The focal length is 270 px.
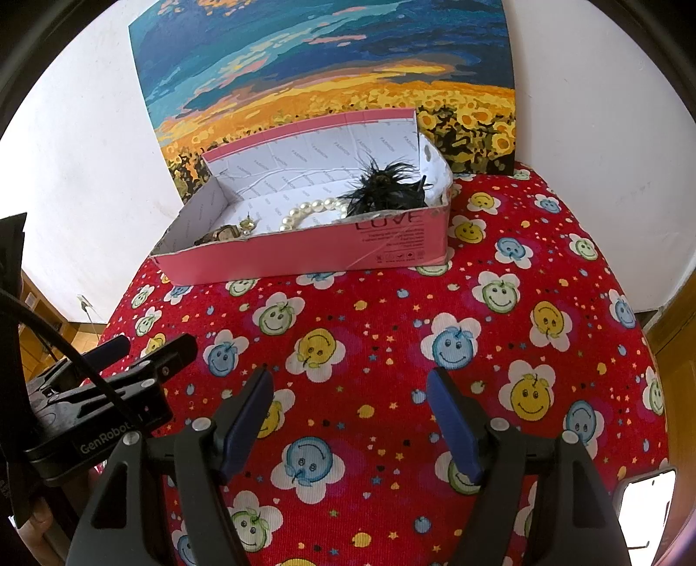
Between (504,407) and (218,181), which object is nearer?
(504,407)

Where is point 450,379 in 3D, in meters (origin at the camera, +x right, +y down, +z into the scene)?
(0.040, 0.031, 0.098)

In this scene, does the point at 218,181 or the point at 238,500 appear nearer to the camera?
the point at 238,500

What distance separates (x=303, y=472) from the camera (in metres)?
0.122

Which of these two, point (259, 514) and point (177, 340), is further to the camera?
point (177, 340)

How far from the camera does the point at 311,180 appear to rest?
31.7 centimetres

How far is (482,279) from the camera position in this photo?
17.8cm

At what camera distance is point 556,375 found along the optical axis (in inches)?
4.85

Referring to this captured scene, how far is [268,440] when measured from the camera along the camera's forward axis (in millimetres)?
137

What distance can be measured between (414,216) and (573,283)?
5.61 inches

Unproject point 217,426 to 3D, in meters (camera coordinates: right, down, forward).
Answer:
(-0.041, 0.039, 0.070)

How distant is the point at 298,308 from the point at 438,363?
0.105 meters

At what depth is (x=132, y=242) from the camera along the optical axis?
1.671ft

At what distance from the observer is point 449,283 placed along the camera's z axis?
0.597ft

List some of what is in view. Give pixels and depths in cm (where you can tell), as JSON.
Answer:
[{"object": "gold watch", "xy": [220, 234], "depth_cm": 24.2}, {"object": "pink cardboard box", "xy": [305, 253], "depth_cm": 19.5}, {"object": "pearl bracelet", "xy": [307, 213]}, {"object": "sunflower painting", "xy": [326, 74], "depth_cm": 21.9}, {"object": "red cloth", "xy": [392, 314], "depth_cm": 17.6}, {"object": "black feather clip", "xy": [387, 187], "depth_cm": 20.8}]

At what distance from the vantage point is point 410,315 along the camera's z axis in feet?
0.566

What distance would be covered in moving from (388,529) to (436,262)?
17.9 centimetres

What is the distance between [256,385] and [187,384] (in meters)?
0.124
